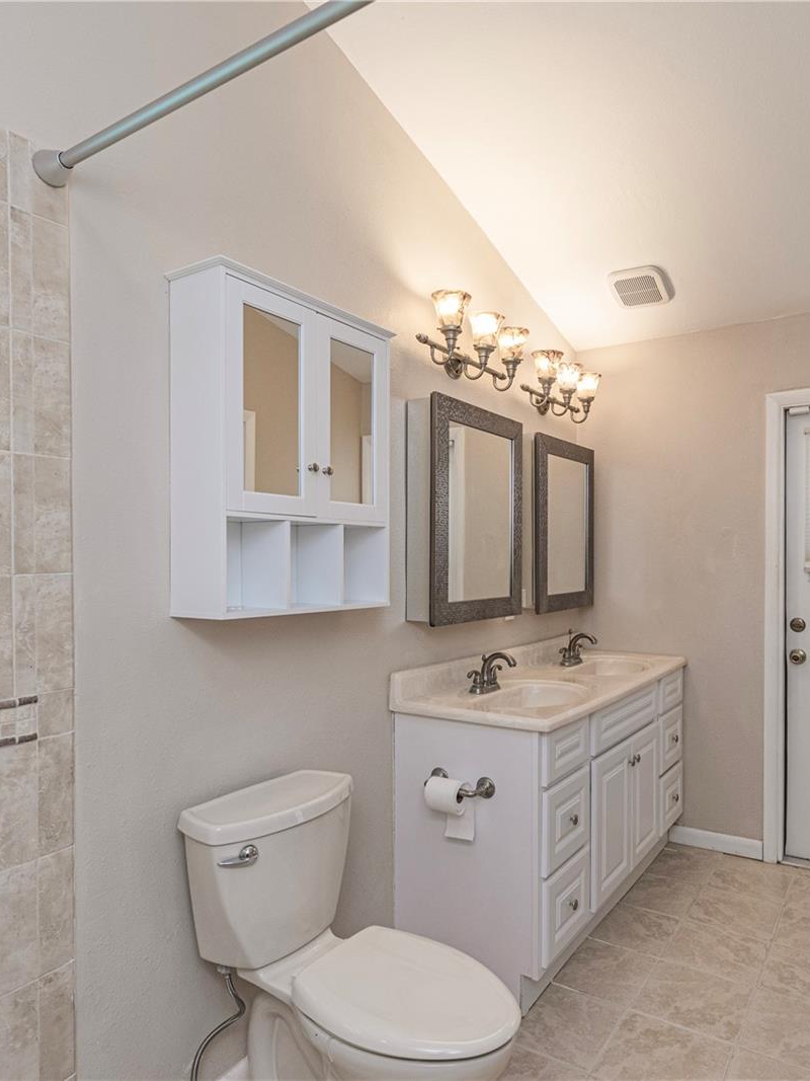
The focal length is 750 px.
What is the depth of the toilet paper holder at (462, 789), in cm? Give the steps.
Edges: (426, 780), (494, 795)
Actual span ≈ 20.3 cm
Span in the image = sqrt((494 - 426)^2 + (795 - 780)^2) = 70 px
Depth = focal length * actual span / span in the image = 750 * 20.3 / 70 = 217.5 cm
